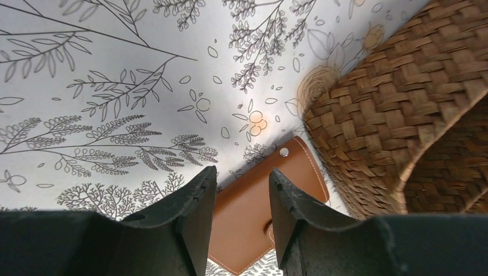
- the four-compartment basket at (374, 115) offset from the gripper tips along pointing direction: 2.1 cm
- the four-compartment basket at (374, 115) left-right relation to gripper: right
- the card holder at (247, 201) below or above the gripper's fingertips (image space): below
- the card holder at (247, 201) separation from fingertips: 3.2 cm
